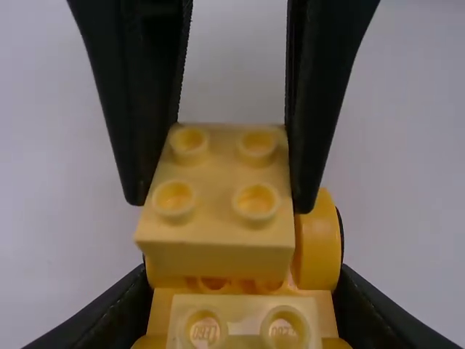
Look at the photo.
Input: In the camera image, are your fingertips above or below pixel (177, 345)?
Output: above
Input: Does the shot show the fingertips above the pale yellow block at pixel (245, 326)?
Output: yes
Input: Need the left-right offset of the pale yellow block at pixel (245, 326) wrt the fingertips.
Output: right by 1 mm
